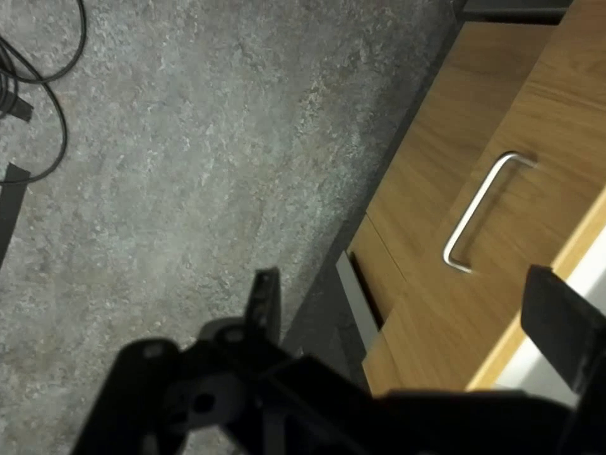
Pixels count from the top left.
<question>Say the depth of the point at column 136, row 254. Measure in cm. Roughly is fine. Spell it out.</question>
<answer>One hundred twenty-one centimetres</answer>
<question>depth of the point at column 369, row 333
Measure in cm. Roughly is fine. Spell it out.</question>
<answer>Eighty-three centimetres</answer>
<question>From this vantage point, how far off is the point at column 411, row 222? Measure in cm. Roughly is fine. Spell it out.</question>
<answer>Eighty-seven centimetres</answer>
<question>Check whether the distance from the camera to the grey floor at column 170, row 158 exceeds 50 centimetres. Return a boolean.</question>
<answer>True</answer>
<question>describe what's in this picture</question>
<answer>A wrist camera view looking down past a black gripper at wood-look furniture with a silver handle, with a speckled grey floor and some black cable off to the left.</answer>
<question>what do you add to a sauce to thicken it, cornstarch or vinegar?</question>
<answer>Cornstarch</answer>
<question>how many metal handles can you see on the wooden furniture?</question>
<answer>Just one</answer>
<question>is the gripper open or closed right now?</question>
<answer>Looks open</answer>
